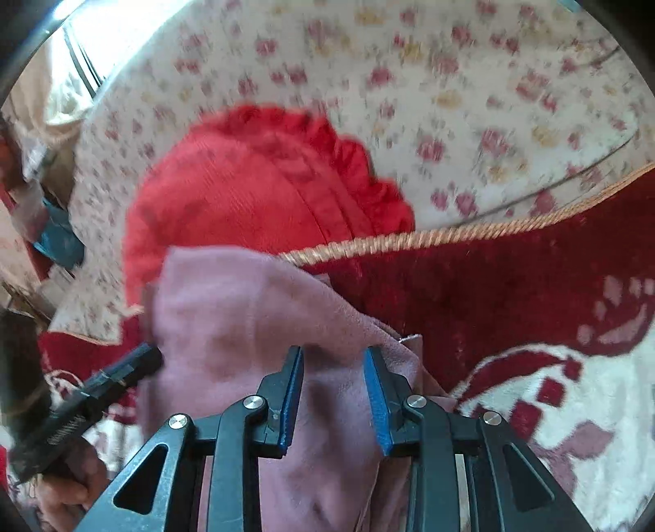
Operator: Looking at this photo, what's the depth of the surface at 399,318? Round it.
Robot: 0.16 m.
Operator: Does the gap between the lens and the surface at 202,233 exceed 0.1 m?
Robot: Yes.
Operator: If I'm looking through this camera, how far away is the surface at 143,389? Round it.
Robot: 0.14 m.
